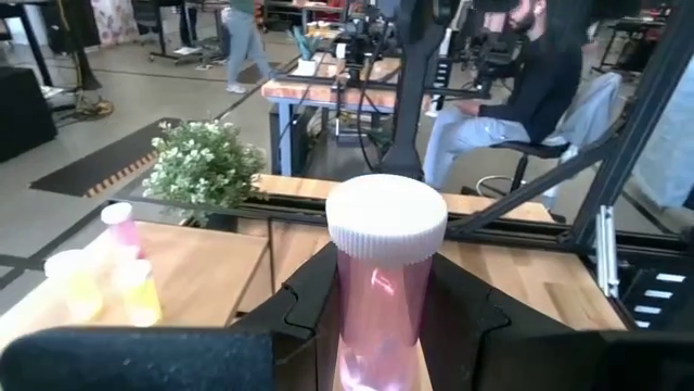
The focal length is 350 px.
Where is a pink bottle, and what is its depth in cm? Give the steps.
Location: (116, 213)
Edges: (114, 204), (126, 251)
Apparent size = sqrt((126 - 114)^2 + (251 - 204)^2) = 49 px
Actual size: about 5.1 cm
Depth = focal length * actual size / apparent size = 350 * 5.1 / 49 = 36.4 cm
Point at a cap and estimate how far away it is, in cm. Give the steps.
Location: (386, 212)
Edges: (326, 209), (445, 229)
Apparent size = sqrt((445 - 326)^2 + (229 - 209)^2) = 121 px
Actual size: about 2.8 cm
Depth = focal length * actual size / apparent size = 350 * 2.8 / 121 = 8.1 cm
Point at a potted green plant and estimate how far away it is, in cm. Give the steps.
Location: (206, 169)
Edges: (158, 159), (263, 167)
Apparent size = sqrt((263 - 158)^2 + (167 - 159)^2) = 105 px
Actual size: about 15.7 cm
Depth = focal length * actual size / apparent size = 350 * 15.7 / 105 = 52.3 cm
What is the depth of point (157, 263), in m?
0.374
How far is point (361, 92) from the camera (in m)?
1.583
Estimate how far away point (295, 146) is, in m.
1.926
